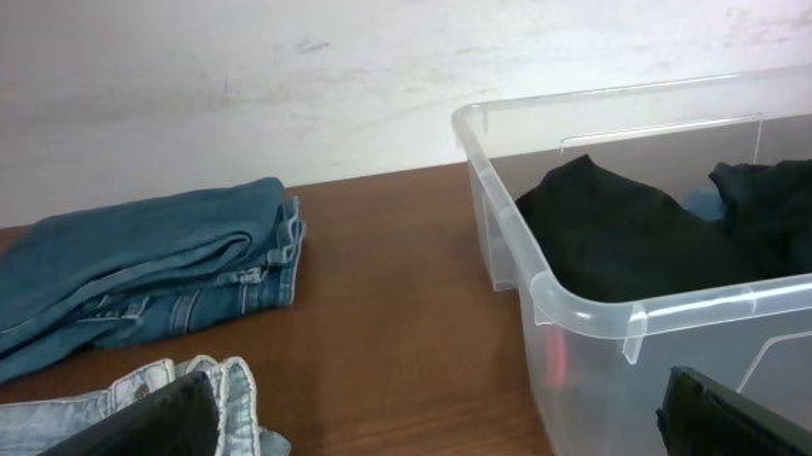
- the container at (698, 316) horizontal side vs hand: Right
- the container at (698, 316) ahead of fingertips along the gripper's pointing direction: 6.6 centimeters
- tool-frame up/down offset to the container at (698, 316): 2.9 centimeters down
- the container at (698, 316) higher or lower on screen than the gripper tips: Higher
